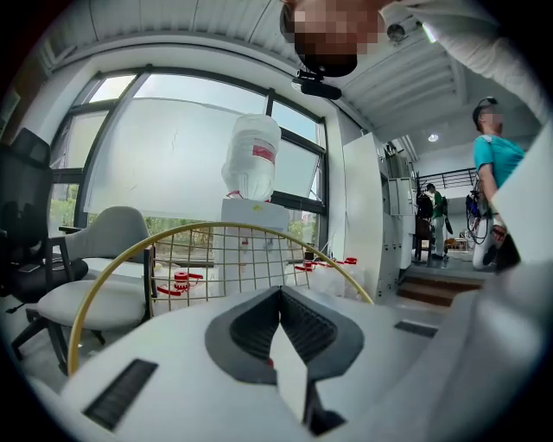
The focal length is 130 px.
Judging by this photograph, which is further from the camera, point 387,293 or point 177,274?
point 387,293

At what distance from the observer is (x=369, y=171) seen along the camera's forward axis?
3.544 ft

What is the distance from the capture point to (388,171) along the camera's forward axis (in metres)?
1.252

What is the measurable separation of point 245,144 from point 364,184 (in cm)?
117.5

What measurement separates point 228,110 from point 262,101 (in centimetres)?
49.2

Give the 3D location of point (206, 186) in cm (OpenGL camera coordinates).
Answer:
(-60.7, 30.8, -101.0)

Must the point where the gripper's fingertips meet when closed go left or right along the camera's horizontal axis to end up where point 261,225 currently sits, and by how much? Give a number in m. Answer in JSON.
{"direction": "left", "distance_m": 0.070}

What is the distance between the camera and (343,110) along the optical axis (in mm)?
1521

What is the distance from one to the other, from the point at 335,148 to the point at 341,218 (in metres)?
0.908

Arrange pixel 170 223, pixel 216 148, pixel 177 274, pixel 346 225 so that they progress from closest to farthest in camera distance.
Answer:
pixel 177 274 → pixel 170 223 → pixel 216 148 → pixel 346 225

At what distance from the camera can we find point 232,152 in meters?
0.553

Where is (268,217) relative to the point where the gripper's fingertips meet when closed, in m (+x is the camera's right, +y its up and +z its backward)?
(-0.044, 0.073, -0.411)

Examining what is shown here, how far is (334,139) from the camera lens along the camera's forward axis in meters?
1.464

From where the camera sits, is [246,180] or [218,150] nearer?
[246,180]

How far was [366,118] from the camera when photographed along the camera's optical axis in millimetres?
1714

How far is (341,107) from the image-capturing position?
146.4 cm

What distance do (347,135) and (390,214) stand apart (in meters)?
1.210

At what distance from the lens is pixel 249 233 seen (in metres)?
0.478

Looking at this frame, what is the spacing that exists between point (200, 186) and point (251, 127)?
27.99 inches

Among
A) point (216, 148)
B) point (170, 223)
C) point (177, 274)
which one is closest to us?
point (177, 274)

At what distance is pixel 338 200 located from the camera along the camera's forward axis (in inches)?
55.65

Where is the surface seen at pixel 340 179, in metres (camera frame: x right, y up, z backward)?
(0.733, 0.504, -1.398)

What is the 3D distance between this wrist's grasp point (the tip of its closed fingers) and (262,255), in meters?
0.411

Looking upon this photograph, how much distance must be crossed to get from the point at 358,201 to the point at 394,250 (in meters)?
0.686

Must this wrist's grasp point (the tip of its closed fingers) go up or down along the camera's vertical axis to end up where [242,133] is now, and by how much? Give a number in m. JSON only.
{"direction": "up", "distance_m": 0.476}

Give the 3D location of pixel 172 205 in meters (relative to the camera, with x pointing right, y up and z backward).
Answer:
(-0.847, 0.138, -0.883)

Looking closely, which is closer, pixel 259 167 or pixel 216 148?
pixel 259 167
